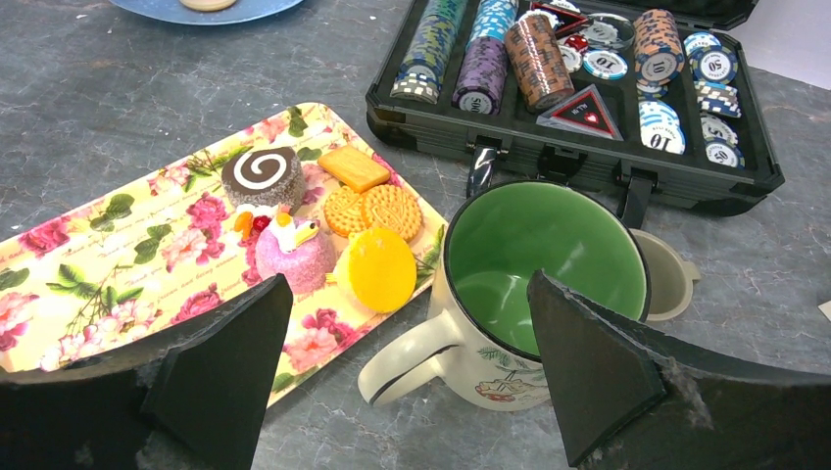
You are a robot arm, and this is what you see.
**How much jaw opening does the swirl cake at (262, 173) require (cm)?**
5.9cm

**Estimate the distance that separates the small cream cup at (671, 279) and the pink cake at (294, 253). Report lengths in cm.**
The distance is about 25.0cm.

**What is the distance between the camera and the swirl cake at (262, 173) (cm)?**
31.1cm or so.

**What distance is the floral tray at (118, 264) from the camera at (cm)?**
30.5cm or so.

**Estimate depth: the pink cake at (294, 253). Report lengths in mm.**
284mm or so.

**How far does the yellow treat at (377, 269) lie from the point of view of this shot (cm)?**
That's 27.4cm.

